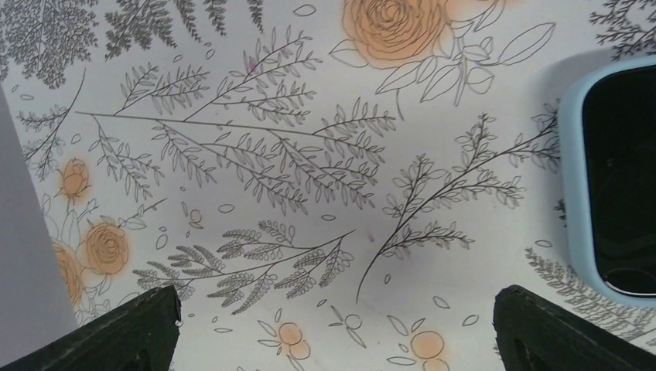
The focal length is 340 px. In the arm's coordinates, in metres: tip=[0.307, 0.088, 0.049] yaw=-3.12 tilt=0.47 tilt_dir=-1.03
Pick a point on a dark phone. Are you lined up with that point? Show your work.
Dark phone: at (620, 98)
Going straight down, the gripper lands at: (361, 265)
Offset right in the picture: about 0.082 m
Offset up in the picture: about 0.059 m
Picture right, in the arm's axes = (cos(yaw), sin(yaw)) = (cos(-3.12), sin(-3.12)) = (-1.000, -0.022)
Picture up, in the arm's axes = (-sin(yaw), cos(yaw)) = (0.022, -1.000)
Move = offset right * picture right + offset up * picture up = 0.082 * (-1.000, -0.022) + 0.059 * (0.022, -1.000) = (-0.081, -0.061) m
Target = tip + move = (0.307, 0.088) + (-0.081, -0.061) = (0.226, 0.027) m
Length of the move = sqrt((-0.081)^2 + (-0.061)^2) = 0.101 m
Lined up (within 0.02 m)? 0.101 >= 0.02, so no
